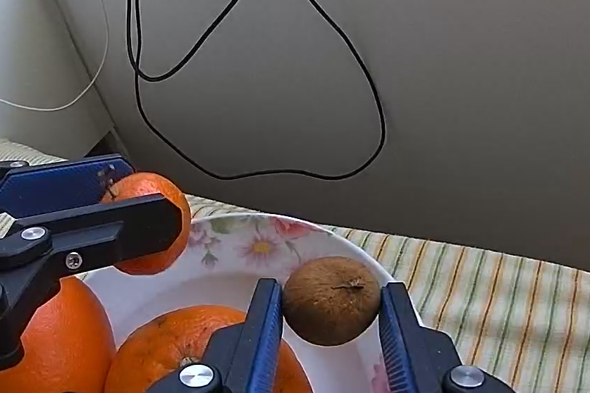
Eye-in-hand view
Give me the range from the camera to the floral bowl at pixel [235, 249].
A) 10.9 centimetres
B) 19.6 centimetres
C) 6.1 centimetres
B
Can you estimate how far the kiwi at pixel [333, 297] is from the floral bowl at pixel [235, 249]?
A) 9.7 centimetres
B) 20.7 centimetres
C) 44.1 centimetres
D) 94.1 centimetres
A
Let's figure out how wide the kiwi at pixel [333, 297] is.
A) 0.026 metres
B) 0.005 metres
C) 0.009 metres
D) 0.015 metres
A
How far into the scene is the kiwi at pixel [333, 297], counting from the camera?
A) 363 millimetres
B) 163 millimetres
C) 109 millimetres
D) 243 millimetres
C
